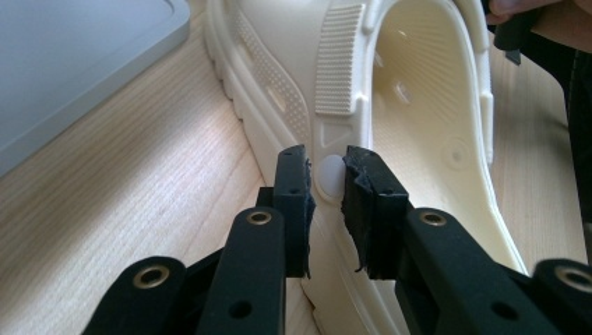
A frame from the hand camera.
[INFO] lens-to-clog located at (419, 105) distance (centimetres): 17.2
[INFO] depth excess of point (553, 198) over point (485, 179) (centimetres): 11.0
[INFO] point (63, 101) observed depth (centimetres): 13.8
[INFO] point (13, 157) depth (centimetres): 12.5
[INFO] est. distance point (485, 179) to the clog located at (419, 105) (centimetres): 5.3
[INFO] point (401, 91) distance to camera (centimetres): 17.9
[INFO] camera range to point (434, 236) (centimetres): 6.7
[INFO] viewer distance to point (17, 97) (centimetres): 13.2
